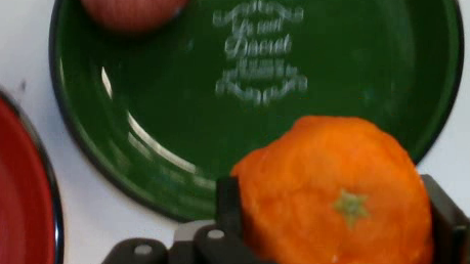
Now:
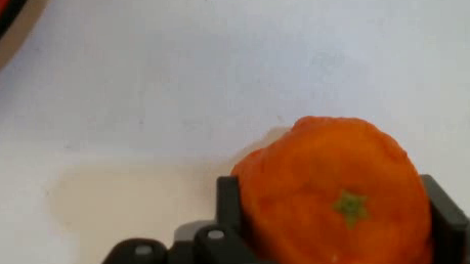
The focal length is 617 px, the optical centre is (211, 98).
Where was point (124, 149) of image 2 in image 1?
out of view
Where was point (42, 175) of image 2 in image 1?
out of view
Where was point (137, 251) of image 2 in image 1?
on the gripper
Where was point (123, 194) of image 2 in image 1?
out of view
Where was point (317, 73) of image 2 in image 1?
out of view
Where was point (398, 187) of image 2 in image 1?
moved
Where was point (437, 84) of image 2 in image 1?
out of view
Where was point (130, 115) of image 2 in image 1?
out of view
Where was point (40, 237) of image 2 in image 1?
out of view
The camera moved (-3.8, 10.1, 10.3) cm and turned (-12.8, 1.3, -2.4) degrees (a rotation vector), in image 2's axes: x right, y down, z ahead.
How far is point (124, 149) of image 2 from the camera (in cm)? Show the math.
Same point in image 1: out of view, so can't triangulate
Depth ≈ 24.9 cm
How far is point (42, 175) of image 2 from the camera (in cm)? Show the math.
Same point in image 1: out of view, so can't triangulate
Depth ≈ 24.9 cm
